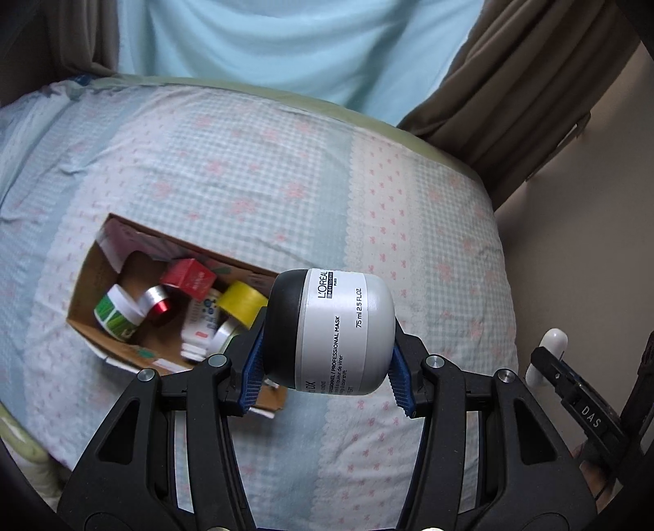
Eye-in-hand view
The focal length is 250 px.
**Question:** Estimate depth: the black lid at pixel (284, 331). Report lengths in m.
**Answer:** 0.076 m

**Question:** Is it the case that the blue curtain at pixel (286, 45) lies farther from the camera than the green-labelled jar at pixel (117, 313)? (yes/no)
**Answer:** yes

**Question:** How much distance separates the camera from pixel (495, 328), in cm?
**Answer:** 47.9 cm

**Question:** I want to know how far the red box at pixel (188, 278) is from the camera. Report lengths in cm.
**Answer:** 26.5 cm

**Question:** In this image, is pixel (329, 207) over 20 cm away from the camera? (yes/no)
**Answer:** yes

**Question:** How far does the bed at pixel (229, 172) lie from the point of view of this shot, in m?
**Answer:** 0.447 m

